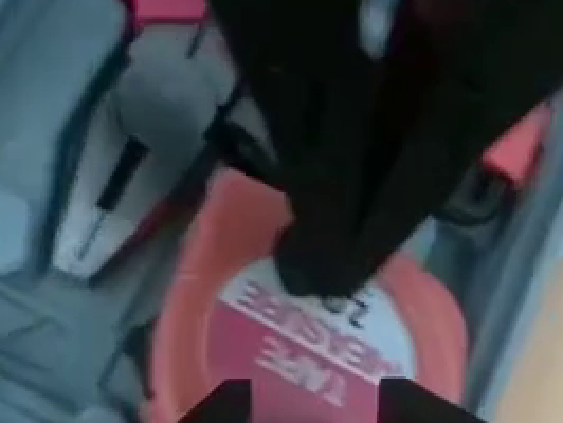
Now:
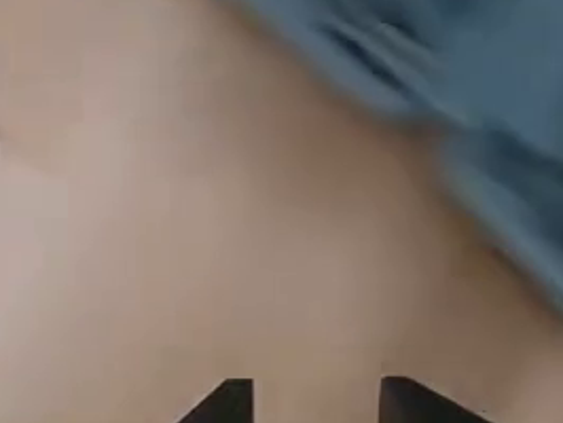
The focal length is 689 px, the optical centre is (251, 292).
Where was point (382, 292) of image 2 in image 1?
out of view
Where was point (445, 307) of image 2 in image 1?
out of view
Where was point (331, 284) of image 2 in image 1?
out of view
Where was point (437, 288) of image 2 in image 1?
out of view
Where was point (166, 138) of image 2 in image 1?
out of view
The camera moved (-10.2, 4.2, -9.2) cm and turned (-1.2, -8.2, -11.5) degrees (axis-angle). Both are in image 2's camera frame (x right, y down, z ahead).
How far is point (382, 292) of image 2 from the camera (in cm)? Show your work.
In image 1: out of view, so can't triangulate
Depth ≈ 22.7 cm
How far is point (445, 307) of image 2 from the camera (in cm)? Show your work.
In image 1: out of view, so can't triangulate
Depth ≈ 22.8 cm
